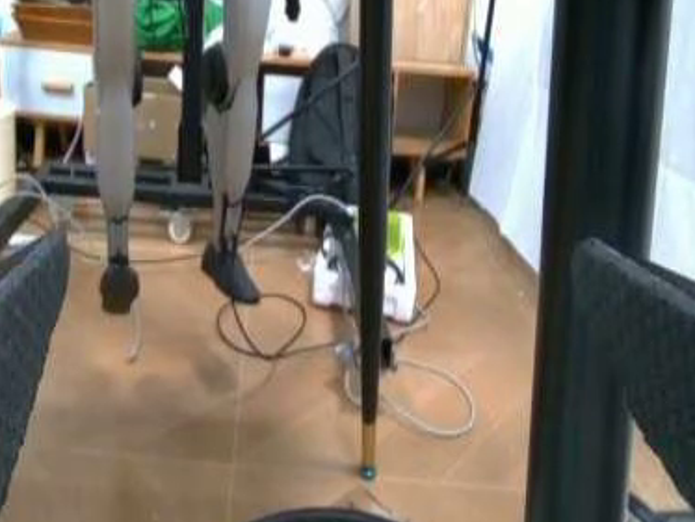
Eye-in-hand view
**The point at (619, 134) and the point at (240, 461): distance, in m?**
Roughly 1.008 m

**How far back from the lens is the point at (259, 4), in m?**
Roughly 1.120 m

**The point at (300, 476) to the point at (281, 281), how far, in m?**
Roughly 0.701 m

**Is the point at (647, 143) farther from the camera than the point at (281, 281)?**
No

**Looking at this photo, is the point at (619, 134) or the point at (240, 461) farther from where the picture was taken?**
The point at (240, 461)

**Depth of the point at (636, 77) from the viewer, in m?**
Roughly 0.288 m

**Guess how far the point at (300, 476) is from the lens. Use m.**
Roughly 1.176 m

